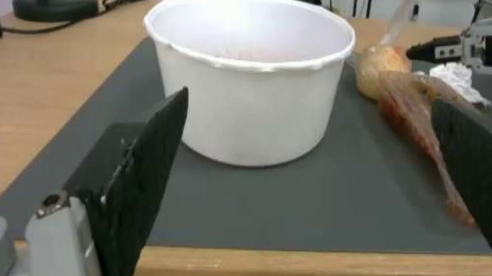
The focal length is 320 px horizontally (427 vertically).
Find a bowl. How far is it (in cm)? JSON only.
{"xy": [252, 75], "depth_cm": 27.0}
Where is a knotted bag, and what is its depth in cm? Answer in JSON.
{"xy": [379, 68], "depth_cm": 44.7}
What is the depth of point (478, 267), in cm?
25.4
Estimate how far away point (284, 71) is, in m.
0.276
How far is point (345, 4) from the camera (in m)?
3.042
